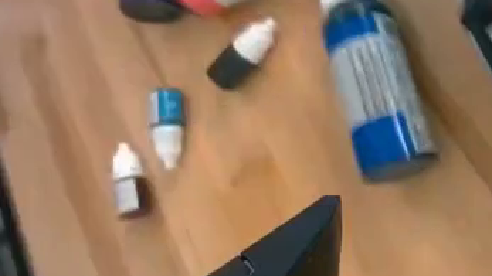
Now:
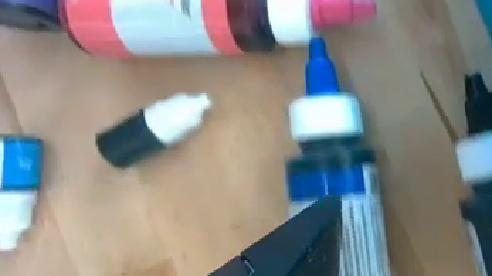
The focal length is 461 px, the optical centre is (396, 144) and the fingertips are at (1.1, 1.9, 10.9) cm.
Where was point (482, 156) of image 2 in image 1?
out of view
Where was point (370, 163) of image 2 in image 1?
[384, 13]
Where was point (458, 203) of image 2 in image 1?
[458, 18]
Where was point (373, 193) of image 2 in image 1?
[389, 35]
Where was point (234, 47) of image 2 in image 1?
out of view
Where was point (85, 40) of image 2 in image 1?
[191, 3]
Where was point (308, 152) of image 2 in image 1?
[332, 14]
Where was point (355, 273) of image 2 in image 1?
[379, 95]
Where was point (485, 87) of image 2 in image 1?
out of view
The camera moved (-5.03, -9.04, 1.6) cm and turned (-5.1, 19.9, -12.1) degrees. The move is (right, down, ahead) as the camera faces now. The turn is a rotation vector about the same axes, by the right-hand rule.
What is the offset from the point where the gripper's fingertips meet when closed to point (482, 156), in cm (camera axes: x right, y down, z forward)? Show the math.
In image 1: out of view, so can't triangulate
Depth by eye ≈ 16.5 cm
Right of the camera = (x - centre x) * depth / focal length = (482 - 396) * 16.5 / 461 = 3.1 cm
Down from the camera = (y - centre y) * depth / focal length = (156 - 144) * 16.5 / 461 = 0.4 cm
From the fingertips = (right, down, depth) - fingertips = (3.1, 0.4, 16.5) - (1.1, 1.9, 10.9) = (2.0, -1.5, 5.6) cm
Between the fingers? no
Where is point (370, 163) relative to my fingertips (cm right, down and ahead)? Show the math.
In image 1: (384, 13)
Lens distortion: small
Without the rotation = (384, 13) rotated by (5.1, -19.9, 12.1) degrees = (250, -60)
Parallax in y = -60 - 163 = -223 px
Pixels from centre = -60 - 144 = -204 px
Depth = (focal length * move down - pixels from centre * move ahead) / parallax = (461 * (-9.04) - (-204) * 1.6) / (-223) = (-4167.44 - (-326.4)) / (-223) = -3841.04 / (-223) = 17.2 cm
Right of the camera = (x - centre x) * depth / focal length = (370 - 396) * 17.2 / 461 = -1.0 cm
Down from the camera = (y - centre y) * depth / focal length = (163 - 144) * 17.2 / 461 = 0.7 cm
From the fingertips = (right, down, depth) - fingertips = (-1.0, 0.7, 17.2) - (1.1, 1.9, 10.9) = (-2.1, -1.2, 6.3) cm
Between the fingers? no
